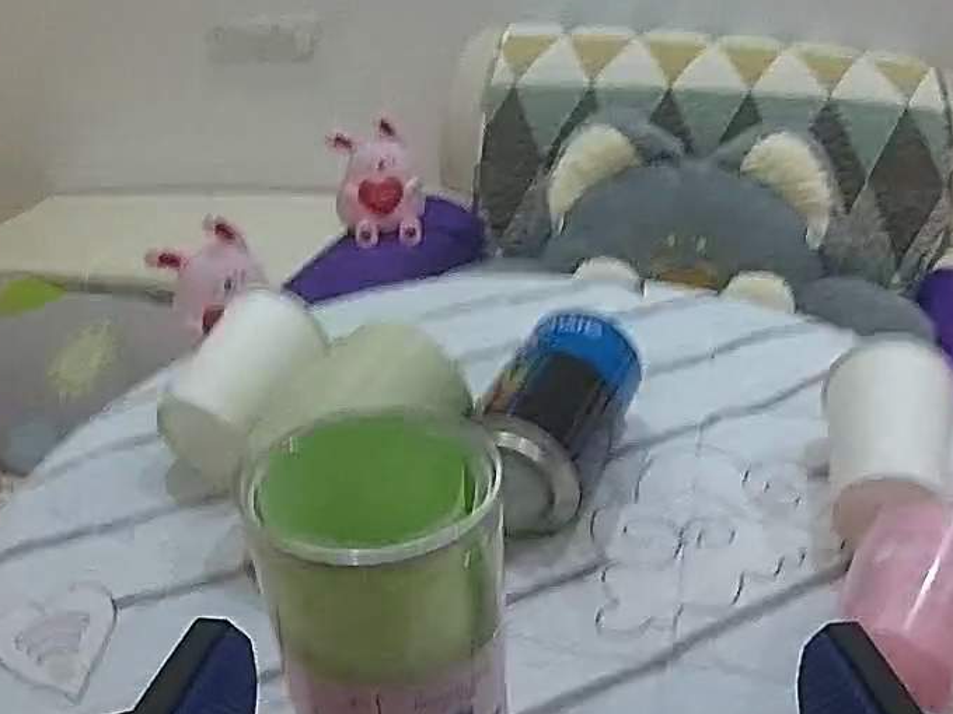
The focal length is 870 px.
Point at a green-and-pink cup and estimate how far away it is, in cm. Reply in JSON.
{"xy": [390, 627], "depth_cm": 20.0}
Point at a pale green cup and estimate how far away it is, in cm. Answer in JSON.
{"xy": [390, 370], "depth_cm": 38.3}
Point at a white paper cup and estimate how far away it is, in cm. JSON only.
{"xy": [238, 381], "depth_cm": 41.4}
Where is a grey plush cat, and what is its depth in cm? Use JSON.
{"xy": [686, 241], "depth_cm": 98.8}
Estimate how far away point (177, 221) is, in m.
1.491
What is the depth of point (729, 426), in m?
0.451
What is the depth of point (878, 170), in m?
1.026
